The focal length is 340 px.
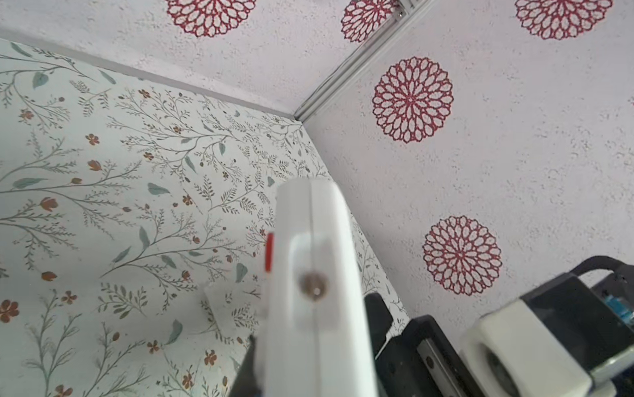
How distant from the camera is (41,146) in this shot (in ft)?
1.226

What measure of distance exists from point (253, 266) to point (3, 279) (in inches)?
11.51

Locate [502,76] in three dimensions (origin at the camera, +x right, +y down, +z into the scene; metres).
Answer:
(0.421, -0.262, 0.758)

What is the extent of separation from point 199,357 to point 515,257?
0.678 metres

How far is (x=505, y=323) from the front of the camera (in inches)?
5.09

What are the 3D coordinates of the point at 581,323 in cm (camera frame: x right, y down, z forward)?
(9.1, 3.9, 12.5)

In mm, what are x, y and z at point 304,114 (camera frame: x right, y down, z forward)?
(-40, -235, 991)

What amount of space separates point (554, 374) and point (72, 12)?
0.629m

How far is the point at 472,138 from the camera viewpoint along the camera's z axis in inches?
31.44

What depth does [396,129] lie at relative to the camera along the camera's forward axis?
0.890 metres

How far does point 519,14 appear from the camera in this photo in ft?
2.399

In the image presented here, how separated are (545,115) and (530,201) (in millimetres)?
174

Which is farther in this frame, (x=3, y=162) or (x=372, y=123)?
(x=372, y=123)

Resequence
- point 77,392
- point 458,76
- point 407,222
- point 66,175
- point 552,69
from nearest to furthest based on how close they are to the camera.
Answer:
point 77,392 < point 66,175 < point 552,69 < point 458,76 < point 407,222

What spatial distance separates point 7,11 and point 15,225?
0.297 metres

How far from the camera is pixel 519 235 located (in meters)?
0.765

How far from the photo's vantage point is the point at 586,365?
0.118 metres

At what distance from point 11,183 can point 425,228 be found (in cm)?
78.6

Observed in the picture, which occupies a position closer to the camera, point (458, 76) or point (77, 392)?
point (77, 392)

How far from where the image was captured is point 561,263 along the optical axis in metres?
0.731

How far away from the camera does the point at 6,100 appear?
36.9cm

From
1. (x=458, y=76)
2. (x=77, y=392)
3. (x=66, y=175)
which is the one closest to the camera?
(x=77, y=392)
